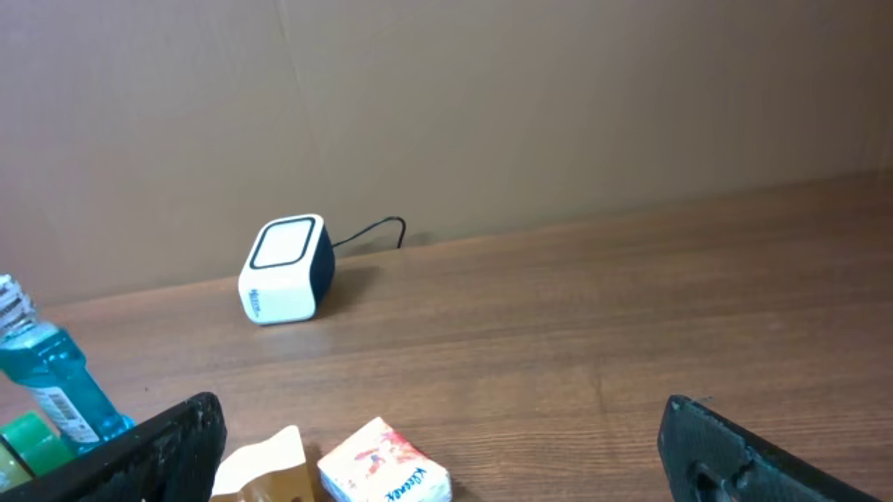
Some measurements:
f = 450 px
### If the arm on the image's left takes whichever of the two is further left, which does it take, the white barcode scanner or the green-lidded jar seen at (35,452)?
the green-lidded jar

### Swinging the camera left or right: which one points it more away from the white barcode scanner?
right

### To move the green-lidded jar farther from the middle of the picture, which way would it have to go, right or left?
left

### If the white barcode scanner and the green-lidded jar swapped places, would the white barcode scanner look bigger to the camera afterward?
yes

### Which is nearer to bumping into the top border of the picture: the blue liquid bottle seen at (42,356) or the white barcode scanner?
the white barcode scanner

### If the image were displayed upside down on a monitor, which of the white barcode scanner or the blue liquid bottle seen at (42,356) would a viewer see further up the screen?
the blue liquid bottle

